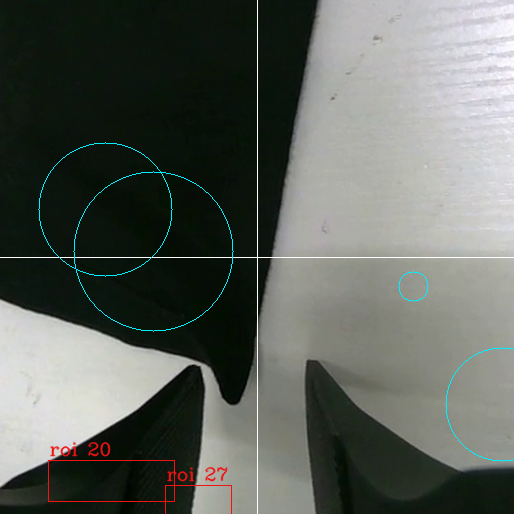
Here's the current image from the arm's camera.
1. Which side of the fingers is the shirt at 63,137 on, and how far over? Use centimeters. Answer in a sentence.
The sideways correction needed to align the end effector with the shirt at 63,137 is 6.1 cm to the left.
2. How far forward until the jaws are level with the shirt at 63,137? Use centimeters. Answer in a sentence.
Looking down the gripper's axis, the fingertips are behind the shirt at 63,137 by 7.1 cm.
